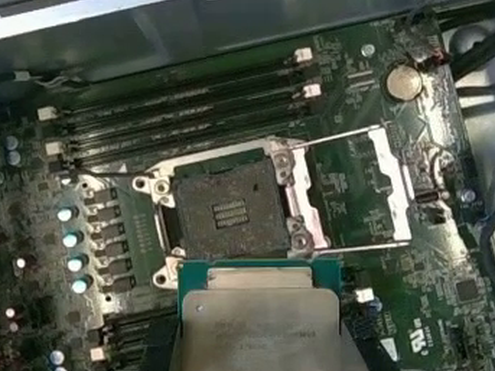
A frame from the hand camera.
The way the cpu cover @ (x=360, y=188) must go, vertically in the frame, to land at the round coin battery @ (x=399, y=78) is up.
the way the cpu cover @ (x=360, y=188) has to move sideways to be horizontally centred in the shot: left.
